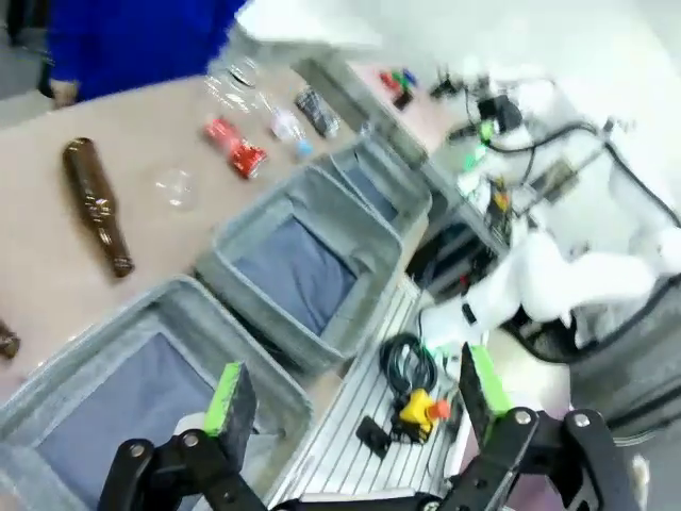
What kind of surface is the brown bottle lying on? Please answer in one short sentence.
It is lying on a beige tabletop.
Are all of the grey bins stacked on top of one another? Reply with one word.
No
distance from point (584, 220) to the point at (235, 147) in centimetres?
345
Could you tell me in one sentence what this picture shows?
A gripper with green-marked fingers hovers over a workspace with grey bins, bottles on a beige table, and a white robot arm off to the right.
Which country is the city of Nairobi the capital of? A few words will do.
Kenya
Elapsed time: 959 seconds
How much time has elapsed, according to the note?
959 seconds
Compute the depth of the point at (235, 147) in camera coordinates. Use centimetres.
62
